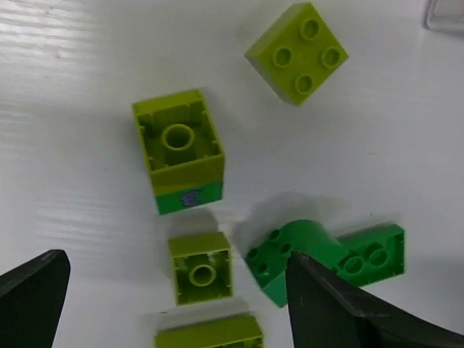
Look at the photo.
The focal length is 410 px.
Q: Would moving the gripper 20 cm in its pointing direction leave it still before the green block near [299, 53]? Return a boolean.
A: False
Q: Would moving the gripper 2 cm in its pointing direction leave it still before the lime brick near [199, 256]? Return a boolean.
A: True
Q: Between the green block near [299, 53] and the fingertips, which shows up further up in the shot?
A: The green block near [299, 53]
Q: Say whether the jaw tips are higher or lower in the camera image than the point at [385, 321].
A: Higher
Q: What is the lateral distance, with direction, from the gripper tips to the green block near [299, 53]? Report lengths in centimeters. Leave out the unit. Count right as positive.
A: 5.6
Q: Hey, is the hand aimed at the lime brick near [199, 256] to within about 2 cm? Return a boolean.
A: False
